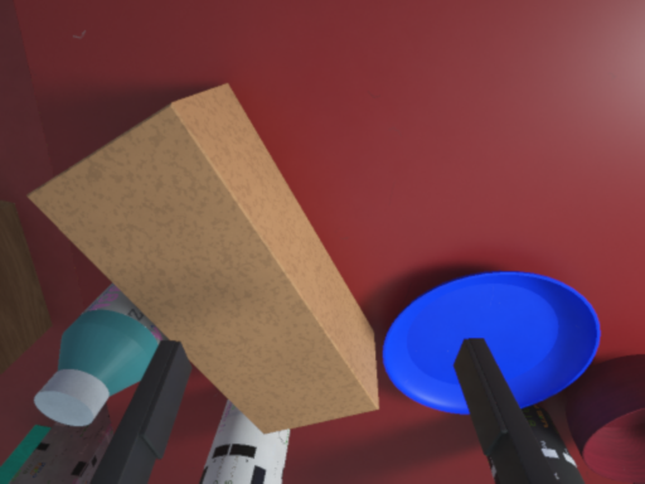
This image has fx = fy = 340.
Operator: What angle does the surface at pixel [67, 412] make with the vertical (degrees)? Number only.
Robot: 90
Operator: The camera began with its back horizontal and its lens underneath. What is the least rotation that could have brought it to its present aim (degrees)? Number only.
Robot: 31
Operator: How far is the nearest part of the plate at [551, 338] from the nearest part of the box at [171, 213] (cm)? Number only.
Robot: 0.7
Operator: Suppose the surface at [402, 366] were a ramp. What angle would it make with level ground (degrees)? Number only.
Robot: 29
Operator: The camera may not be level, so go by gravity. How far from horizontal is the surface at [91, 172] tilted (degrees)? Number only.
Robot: 0
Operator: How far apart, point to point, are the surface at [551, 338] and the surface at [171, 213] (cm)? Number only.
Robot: 28.8
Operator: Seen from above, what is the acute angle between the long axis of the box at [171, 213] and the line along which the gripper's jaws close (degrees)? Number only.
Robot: 63
